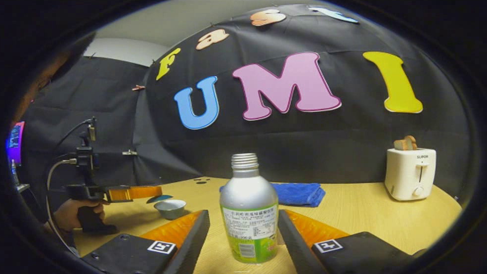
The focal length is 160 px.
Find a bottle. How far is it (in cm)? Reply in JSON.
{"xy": [249, 201], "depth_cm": 14.2}
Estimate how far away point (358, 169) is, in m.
0.399
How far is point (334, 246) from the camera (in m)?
0.065
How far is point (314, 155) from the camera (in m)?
0.473
